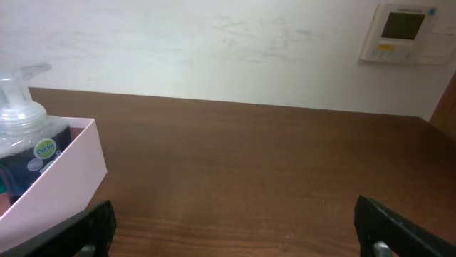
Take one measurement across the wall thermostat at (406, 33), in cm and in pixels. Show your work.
Real size ≈ 14.8 cm
Edge pixels: (368, 31), (431, 35)
Size in the image = √((431 - 368)² + (35 - 31)²) = 63 px
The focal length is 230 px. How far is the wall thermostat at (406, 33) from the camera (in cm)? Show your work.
Distance = focal length × real size / size in the image = 230 × 14.8 / 63 = 54.0 cm
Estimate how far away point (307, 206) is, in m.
0.33
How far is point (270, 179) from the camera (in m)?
0.37
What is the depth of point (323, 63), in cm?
58.0
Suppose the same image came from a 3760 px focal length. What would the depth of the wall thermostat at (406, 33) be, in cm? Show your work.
Distance = focal length × real size / size in the image = 3760 × 14.8 / 63 = 883.3 cm
